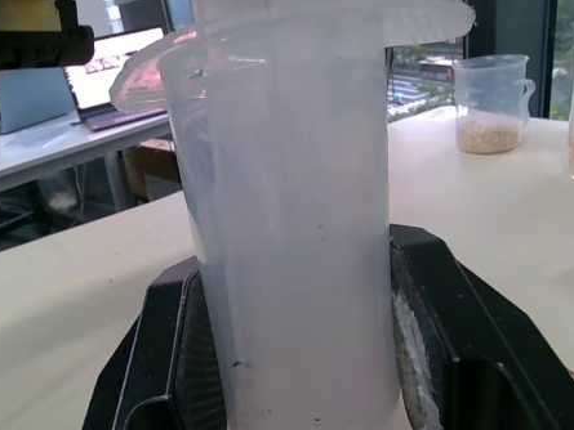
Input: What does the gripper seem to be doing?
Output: Holding a translucent plastic container
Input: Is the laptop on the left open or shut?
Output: Open, with its screen on
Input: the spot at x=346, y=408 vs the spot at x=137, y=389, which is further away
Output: The spot at x=346, y=408.
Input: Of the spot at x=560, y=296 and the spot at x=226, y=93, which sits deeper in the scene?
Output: The spot at x=560, y=296.
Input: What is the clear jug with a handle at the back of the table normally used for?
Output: It is normally used for measuring and pouring liquids or loose ingredients.
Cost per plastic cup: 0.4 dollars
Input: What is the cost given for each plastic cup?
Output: 0.4 dollars
